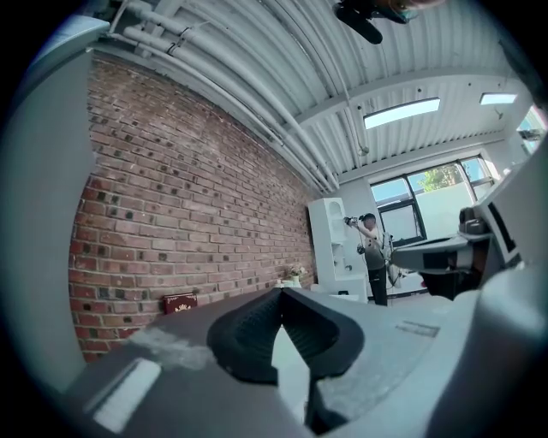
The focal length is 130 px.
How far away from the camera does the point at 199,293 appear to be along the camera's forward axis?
1.879 feet

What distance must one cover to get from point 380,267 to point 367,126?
1.845m

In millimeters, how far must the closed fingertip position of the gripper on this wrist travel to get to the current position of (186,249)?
681

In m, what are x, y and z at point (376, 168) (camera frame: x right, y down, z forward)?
(2.179, -1.172, 2.321)

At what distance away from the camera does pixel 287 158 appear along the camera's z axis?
1.840 metres

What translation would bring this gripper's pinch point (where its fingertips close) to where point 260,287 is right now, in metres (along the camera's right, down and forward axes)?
(-0.134, 0.448, 0.801)

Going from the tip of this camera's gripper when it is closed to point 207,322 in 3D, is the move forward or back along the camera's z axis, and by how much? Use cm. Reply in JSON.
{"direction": "back", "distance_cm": 5.9}

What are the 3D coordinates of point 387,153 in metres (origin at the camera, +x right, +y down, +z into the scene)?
(2.337, -1.459, 2.057)

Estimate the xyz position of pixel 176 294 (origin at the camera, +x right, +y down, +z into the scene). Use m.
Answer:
(-0.486, 0.353, 0.482)

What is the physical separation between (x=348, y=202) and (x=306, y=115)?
6.641 feet

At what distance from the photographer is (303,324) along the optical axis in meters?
0.075

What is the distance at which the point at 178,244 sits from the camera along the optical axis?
55.8 cm

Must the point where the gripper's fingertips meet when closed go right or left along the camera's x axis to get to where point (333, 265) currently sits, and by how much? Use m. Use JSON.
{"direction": "right", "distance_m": 0.698}

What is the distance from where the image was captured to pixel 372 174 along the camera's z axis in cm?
244.1

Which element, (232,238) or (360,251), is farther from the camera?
(360,251)

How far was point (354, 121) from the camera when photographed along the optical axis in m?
1.484

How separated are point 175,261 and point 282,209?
112.0 cm

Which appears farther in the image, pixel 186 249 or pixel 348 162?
pixel 348 162

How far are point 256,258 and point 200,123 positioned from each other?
3.790 feet

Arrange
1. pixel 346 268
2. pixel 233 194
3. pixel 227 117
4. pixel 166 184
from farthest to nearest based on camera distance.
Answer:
pixel 346 268 → pixel 227 117 → pixel 233 194 → pixel 166 184

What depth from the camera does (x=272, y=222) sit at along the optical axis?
1.223 meters

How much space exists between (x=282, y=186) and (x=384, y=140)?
2.232 m

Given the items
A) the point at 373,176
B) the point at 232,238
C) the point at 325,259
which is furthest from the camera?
the point at 373,176

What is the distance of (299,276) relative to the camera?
1.128m

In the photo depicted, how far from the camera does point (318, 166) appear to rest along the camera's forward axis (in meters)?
2.112

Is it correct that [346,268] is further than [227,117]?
Yes

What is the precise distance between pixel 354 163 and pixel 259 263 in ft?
9.627
